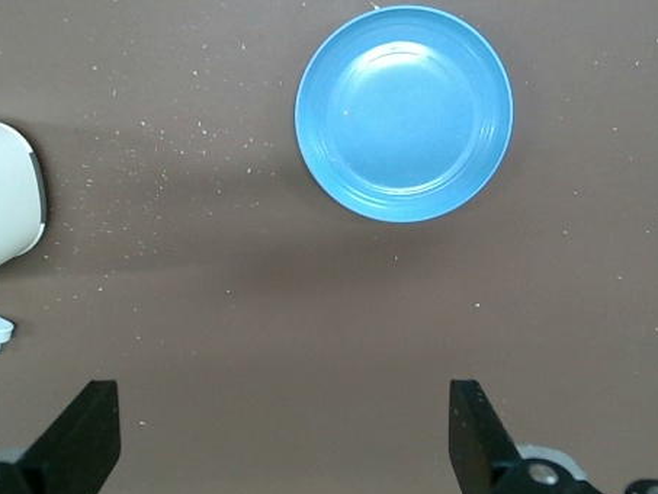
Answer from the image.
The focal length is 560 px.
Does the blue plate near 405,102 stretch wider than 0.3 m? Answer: No
